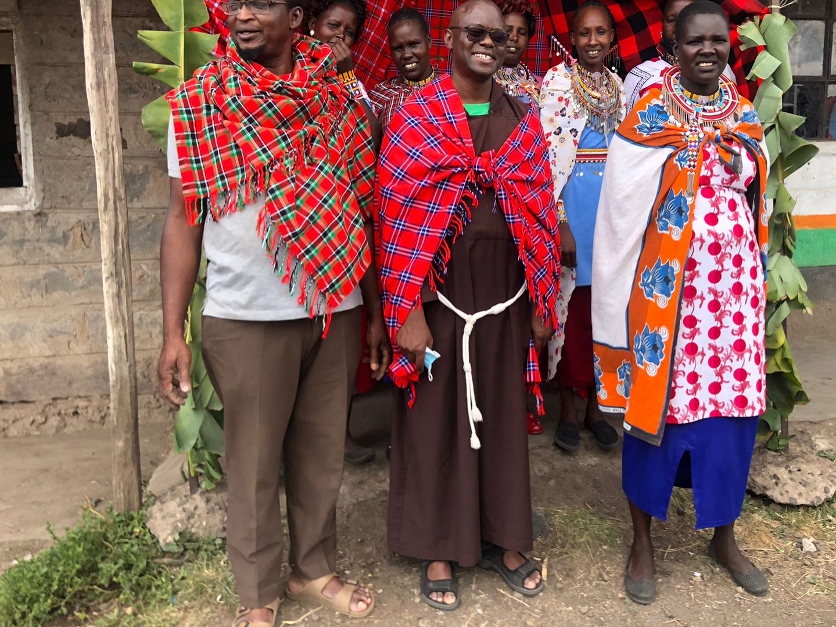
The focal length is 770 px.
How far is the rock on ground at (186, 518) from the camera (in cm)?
302.1
